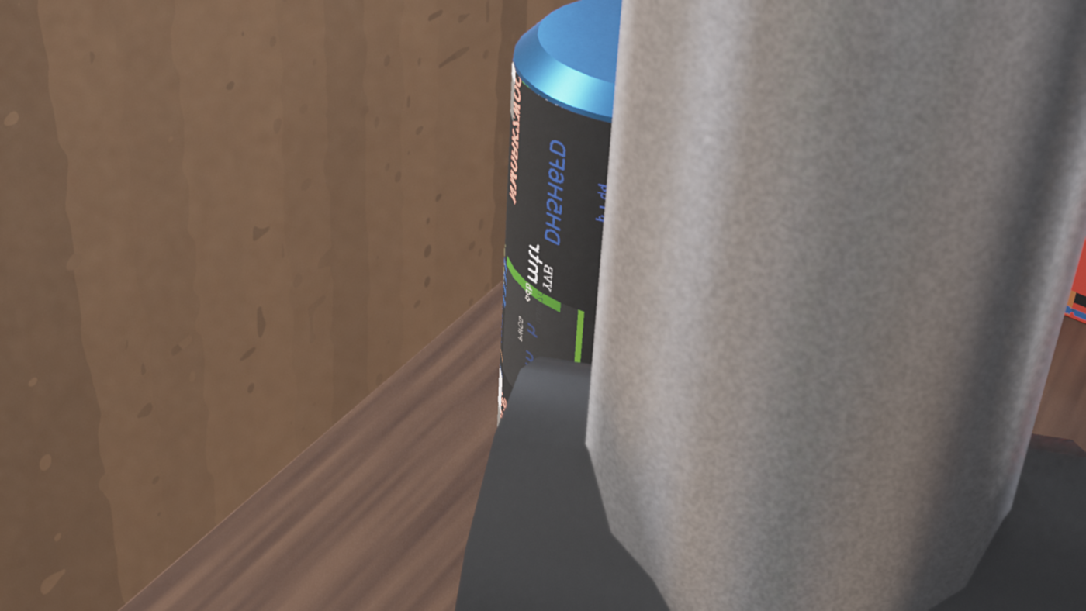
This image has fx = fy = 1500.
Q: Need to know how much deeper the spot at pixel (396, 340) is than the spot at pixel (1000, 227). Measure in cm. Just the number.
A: 89.3
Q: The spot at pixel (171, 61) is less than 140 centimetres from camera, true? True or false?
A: True.
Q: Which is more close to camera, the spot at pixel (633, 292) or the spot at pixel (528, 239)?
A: spot at pixel (633, 292)
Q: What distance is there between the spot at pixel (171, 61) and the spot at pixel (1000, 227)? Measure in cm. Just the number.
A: 65.0
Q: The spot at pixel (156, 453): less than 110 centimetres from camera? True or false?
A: True.
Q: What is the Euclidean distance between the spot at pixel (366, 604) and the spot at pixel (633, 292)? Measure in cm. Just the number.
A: 19.3
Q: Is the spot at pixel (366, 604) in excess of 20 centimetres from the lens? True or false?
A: True.
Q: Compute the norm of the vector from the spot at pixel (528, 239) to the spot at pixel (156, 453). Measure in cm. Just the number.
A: 60.2
